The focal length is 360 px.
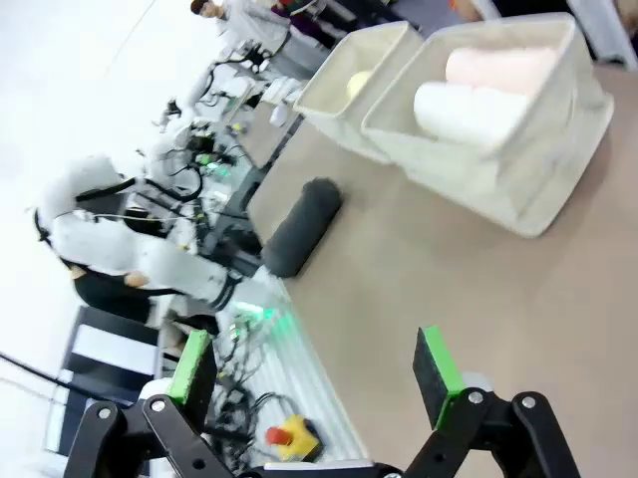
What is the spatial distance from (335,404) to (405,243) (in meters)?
0.368

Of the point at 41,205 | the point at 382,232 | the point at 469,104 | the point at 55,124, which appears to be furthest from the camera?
the point at 55,124

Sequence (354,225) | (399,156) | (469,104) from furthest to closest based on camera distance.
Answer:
(354,225)
(399,156)
(469,104)

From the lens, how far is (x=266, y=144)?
6.634 ft

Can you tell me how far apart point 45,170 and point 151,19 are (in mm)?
2195

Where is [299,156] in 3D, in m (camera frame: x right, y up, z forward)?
(-0.057, 0.250, 0.993)

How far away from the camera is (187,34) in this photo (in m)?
3.540

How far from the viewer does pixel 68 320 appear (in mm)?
2826

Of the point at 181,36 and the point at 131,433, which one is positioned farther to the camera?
the point at 181,36

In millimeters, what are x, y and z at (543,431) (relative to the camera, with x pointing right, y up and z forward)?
(61, -50, 76)

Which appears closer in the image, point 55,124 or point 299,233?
point 299,233

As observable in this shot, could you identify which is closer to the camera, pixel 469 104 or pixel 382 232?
pixel 469 104

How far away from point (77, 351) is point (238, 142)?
6.873 feet

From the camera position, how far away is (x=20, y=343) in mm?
2241

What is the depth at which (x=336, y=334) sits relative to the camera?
543 millimetres

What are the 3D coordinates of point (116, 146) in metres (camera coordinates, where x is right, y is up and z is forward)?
(-2.422, 1.178, 3.717)

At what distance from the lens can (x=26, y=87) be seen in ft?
9.534

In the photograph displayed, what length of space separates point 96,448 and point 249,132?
8.703 feet

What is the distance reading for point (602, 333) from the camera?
246 mm

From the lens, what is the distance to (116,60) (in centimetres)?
331.3

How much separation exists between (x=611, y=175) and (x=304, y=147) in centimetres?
81.5

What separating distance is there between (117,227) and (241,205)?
4.108 feet

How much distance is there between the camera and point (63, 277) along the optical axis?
3181mm
